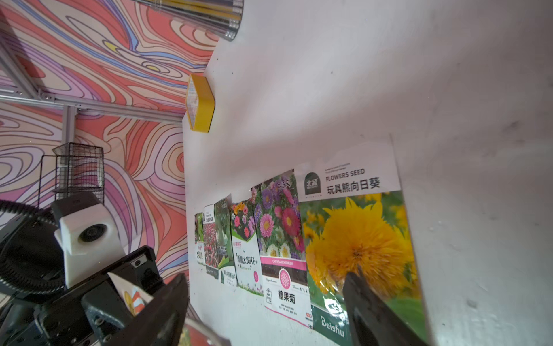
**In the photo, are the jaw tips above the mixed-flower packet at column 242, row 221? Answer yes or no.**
No.

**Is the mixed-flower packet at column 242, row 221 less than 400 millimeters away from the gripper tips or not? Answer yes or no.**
Yes.

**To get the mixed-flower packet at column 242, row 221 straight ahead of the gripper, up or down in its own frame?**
The gripper should go down.

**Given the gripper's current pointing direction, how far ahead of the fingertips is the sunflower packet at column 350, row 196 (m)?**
The sunflower packet at column 350, row 196 is 0.095 meters ahead.

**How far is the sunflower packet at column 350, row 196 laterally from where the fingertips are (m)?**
0.078 meters right, approximately.

